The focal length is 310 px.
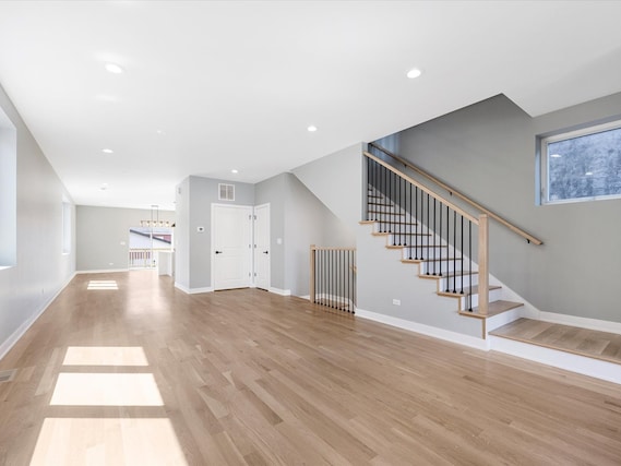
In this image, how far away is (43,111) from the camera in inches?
141

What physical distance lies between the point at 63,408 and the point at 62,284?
24.4ft

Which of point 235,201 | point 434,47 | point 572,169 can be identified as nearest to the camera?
point 434,47

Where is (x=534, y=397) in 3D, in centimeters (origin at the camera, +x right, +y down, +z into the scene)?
(167, 123, 226)

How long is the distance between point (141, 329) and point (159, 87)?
3038 millimetres

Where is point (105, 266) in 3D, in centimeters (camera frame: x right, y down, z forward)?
(-811, 134, 1220)

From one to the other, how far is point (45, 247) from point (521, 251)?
752 centimetres

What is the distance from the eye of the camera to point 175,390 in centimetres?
241

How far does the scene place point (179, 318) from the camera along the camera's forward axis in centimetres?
469

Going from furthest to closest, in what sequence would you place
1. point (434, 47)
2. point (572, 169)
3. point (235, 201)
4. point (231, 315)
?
point (235, 201)
point (231, 315)
point (572, 169)
point (434, 47)

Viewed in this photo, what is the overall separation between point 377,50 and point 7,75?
3324 mm

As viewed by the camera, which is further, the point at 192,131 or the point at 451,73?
the point at 192,131

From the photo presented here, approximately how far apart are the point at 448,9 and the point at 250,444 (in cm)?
296

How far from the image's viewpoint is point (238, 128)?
4.09 meters

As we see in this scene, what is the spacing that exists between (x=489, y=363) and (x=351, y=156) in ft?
10.9

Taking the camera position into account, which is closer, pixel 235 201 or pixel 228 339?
pixel 228 339

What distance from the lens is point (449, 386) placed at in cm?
244

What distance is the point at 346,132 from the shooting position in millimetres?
4283

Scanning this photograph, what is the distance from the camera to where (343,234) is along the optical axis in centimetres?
727

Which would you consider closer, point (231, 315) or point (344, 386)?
point (344, 386)

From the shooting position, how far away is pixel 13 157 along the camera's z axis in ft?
11.8

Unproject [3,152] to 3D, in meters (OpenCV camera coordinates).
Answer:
(-3.52, -0.93, 3.56)

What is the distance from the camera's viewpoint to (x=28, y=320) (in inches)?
171
